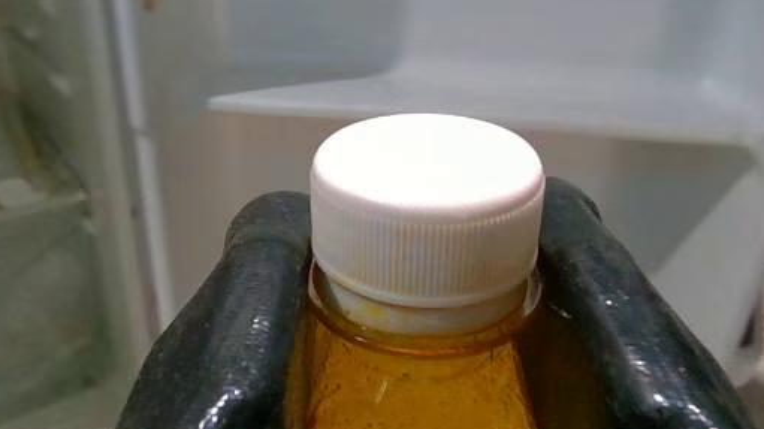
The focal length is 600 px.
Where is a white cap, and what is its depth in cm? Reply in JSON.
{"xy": [428, 199], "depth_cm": 6.2}
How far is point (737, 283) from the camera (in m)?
0.348
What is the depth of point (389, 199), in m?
0.063
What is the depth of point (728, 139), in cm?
32.6
